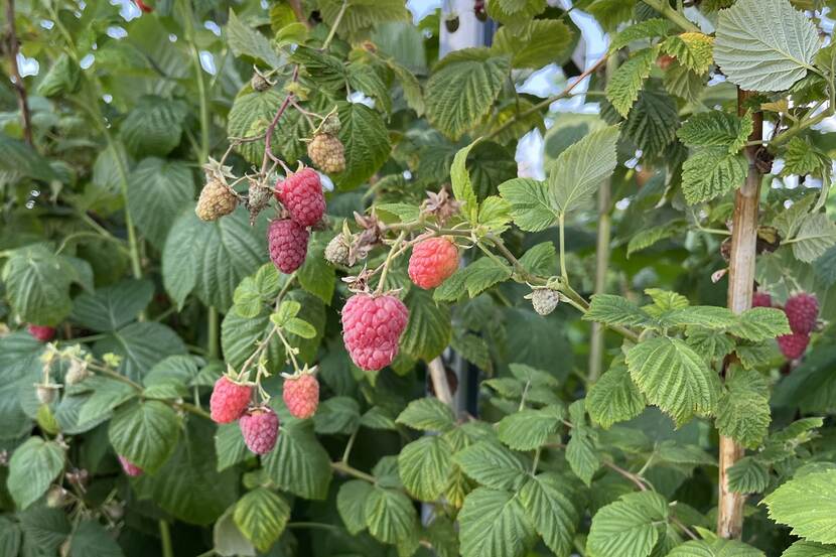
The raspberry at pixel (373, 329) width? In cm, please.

2.1

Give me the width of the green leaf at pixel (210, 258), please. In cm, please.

5.1

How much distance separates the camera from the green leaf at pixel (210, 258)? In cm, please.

59.1

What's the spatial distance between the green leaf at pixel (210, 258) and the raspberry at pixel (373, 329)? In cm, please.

19.1

